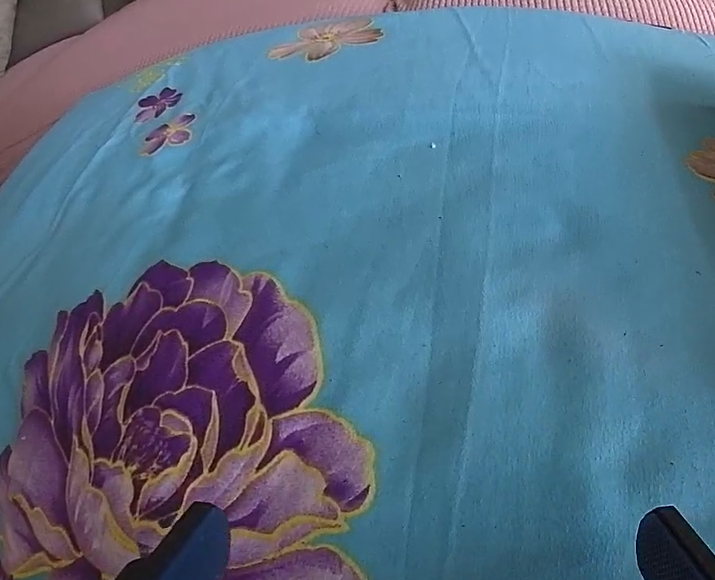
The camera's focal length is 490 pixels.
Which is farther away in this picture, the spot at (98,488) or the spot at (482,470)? the spot at (98,488)
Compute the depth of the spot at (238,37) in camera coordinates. about 38.9 cm
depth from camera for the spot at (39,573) about 13.2 cm
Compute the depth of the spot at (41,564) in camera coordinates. about 13.4 cm
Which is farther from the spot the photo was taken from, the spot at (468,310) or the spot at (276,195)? the spot at (276,195)
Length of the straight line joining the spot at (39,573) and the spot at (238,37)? about 41.3 cm
